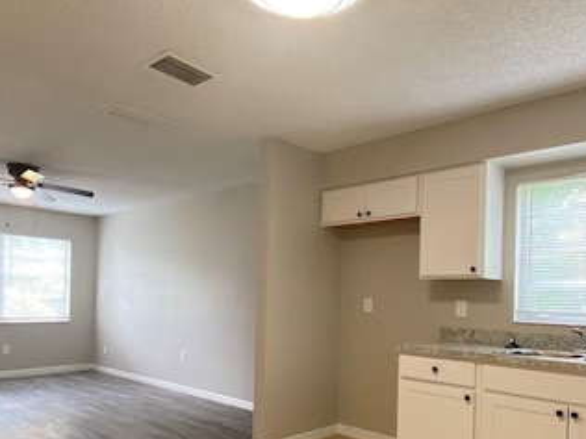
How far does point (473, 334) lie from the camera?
3.50 metres

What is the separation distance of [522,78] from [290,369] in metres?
2.55

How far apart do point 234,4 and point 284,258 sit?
6.82 ft

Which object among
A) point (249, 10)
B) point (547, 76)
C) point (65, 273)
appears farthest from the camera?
point (65, 273)

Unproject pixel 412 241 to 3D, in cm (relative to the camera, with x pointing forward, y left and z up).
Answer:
(402, -95, -21)

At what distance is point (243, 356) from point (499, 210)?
10.2 ft

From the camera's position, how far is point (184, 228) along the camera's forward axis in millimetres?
6347

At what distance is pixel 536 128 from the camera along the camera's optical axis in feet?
10.6

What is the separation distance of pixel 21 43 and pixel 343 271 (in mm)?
2893

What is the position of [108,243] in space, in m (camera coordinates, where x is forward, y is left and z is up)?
(7.63, 2.85, -0.42)

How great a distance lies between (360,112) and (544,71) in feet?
3.63

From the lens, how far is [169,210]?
6613 mm

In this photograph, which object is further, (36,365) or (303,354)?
(36,365)

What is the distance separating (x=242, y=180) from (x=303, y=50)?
9.67 ft

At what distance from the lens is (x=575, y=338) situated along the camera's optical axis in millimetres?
3079

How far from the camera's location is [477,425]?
283cm

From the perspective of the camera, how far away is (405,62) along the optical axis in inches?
110

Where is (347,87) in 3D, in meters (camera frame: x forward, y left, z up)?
(3.13, -0.32, 0.75)

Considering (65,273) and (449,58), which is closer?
(449,58)

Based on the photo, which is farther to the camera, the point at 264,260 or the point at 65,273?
the point at 65,273

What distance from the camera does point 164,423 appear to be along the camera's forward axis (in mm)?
4493

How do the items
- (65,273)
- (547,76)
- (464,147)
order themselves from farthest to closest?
1. (65,273)
2. (464,147)
3. (547,76)

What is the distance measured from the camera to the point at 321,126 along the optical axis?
379 cm
